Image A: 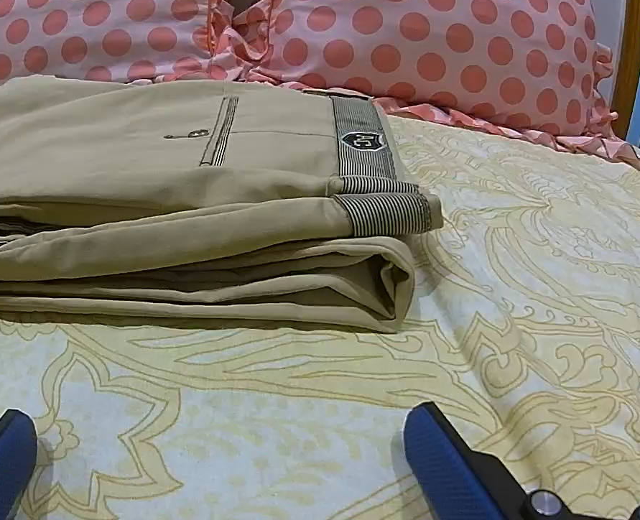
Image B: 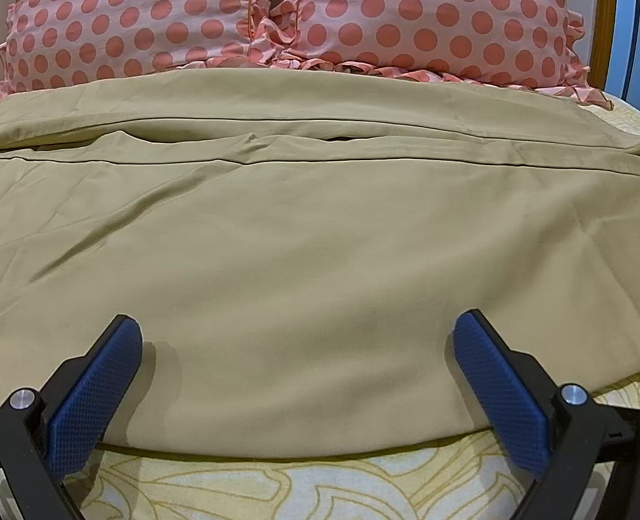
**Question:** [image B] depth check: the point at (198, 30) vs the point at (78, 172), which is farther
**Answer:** the point at (198, 30)

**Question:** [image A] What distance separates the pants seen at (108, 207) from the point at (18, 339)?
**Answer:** 5.8 centimeters

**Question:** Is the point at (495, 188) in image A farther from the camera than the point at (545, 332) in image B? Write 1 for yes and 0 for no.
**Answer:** 1

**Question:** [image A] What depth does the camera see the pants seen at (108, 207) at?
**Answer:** 14.6 centimeters

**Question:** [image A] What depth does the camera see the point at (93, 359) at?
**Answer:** 12.4 centimeters

